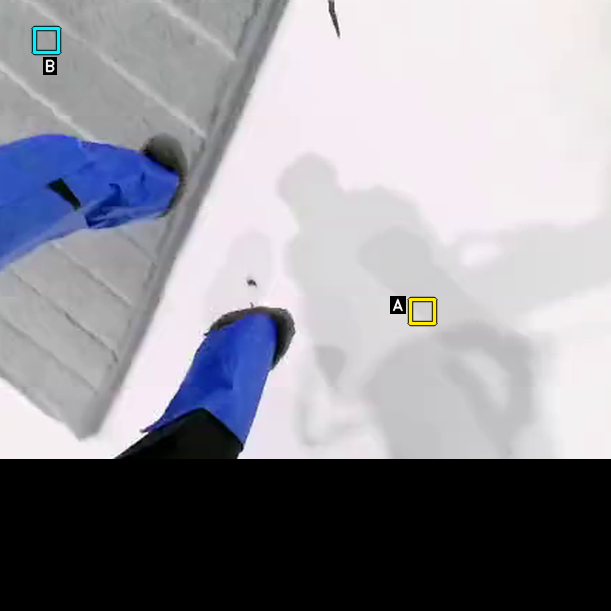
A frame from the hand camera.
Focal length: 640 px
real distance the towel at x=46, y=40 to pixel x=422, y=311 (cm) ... 15
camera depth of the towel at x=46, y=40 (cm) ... 21
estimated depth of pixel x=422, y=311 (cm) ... 19
